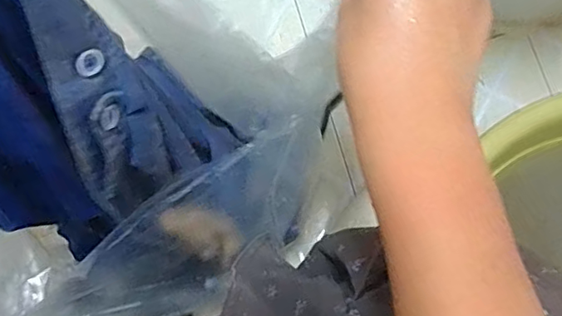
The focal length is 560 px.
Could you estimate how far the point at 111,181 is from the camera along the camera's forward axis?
378 millimetres

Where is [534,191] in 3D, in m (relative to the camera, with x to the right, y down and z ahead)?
(0.322, 0.043, 0.688)

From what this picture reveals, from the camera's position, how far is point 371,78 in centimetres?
24.4

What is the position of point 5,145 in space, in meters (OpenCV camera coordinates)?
(-0.164, -0.007, 0.344)

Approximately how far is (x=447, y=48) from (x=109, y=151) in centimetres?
22.2

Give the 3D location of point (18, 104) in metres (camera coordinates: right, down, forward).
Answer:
(-0.146, -0.030, 0.322)

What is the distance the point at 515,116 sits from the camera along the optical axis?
0.601 meters

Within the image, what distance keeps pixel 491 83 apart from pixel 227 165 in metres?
0.495

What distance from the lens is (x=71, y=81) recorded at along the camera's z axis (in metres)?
0.326

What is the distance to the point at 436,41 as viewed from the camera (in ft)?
0.792

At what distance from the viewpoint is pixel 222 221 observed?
1.659 feet

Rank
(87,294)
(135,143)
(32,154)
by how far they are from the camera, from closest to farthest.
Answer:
(32,154)
(135,143)
(87,294)

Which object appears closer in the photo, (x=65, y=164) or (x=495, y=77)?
(x=65, y=164)

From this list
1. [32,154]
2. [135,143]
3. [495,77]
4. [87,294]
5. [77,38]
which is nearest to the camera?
[77,38]

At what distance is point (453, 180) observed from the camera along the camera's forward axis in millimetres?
221

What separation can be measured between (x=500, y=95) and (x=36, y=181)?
60.1 centimetres

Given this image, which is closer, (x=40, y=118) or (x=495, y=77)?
(x=40, y=118)

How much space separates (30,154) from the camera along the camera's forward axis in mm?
354

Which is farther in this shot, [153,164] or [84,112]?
[153,164]

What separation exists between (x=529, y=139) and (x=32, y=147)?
503 mm

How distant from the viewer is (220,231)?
504mm

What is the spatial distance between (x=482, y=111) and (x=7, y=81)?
61.3cm

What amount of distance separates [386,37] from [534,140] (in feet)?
1.459
